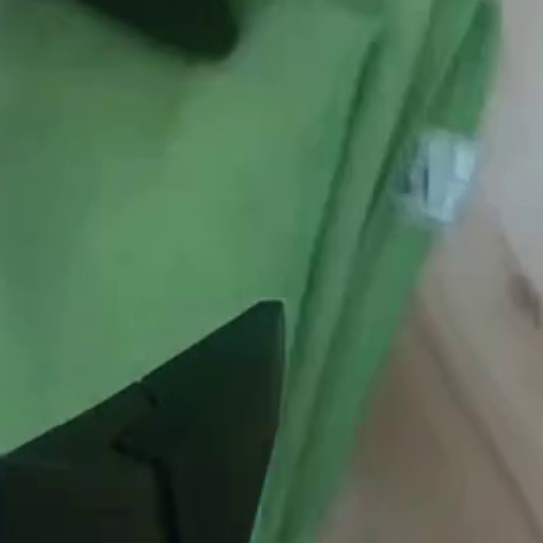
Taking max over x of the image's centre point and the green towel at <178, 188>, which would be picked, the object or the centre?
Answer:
the centre
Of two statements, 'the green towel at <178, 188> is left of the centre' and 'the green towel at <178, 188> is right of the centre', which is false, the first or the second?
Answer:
the second
